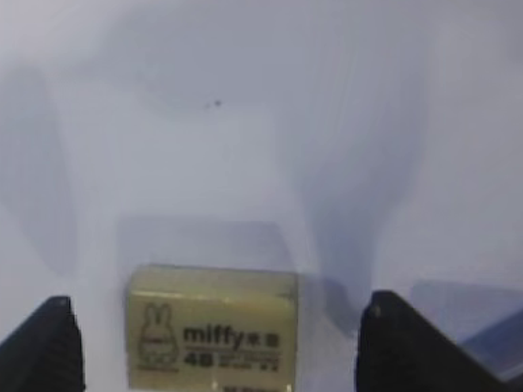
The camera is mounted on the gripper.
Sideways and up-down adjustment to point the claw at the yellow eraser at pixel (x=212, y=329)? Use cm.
left by 0.0, then down by 0.4
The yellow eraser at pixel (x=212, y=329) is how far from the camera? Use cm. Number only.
12.3
